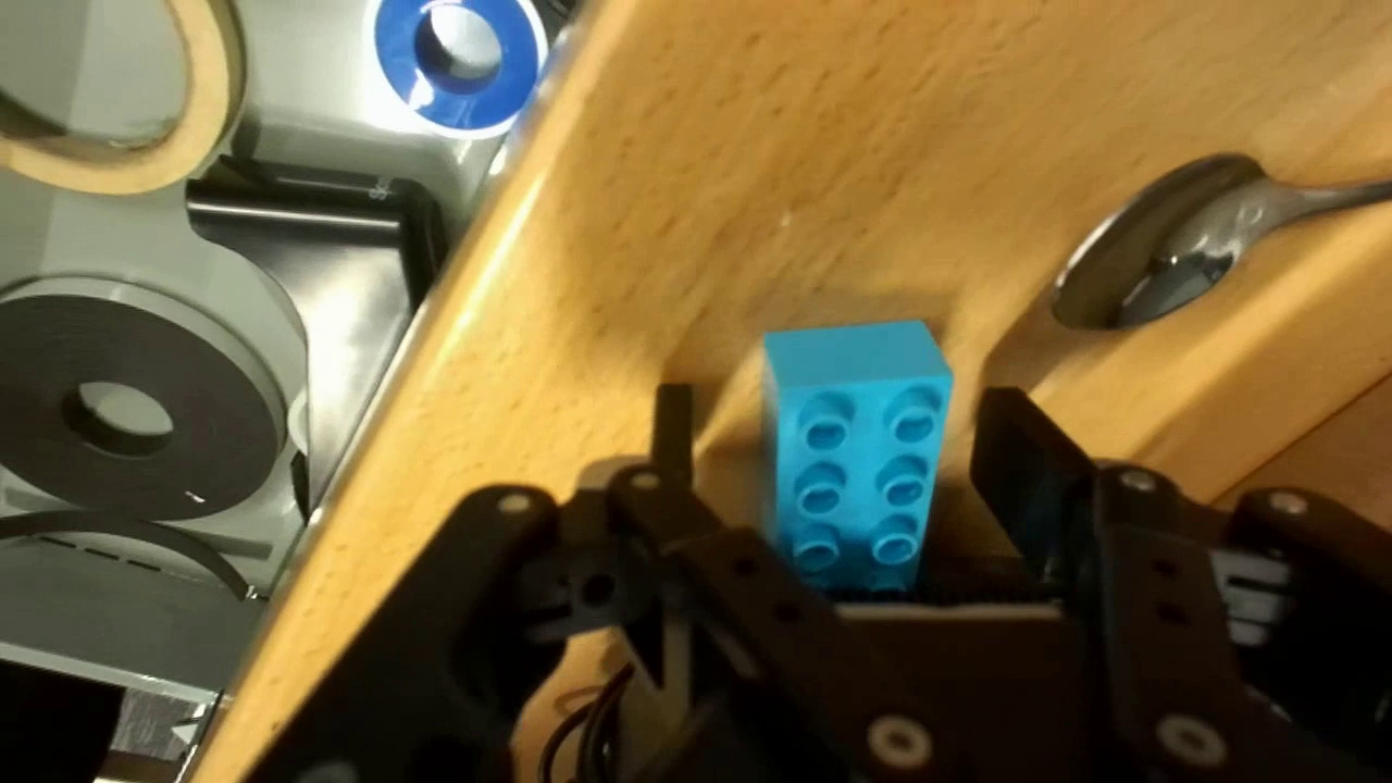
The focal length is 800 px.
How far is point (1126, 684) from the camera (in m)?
0.073
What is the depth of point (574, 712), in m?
0.228
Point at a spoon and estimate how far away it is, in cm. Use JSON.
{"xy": [1176, 245], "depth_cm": 14.1}
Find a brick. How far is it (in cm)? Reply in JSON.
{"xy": [858, 469], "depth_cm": 15.1}
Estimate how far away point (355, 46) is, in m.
0.250
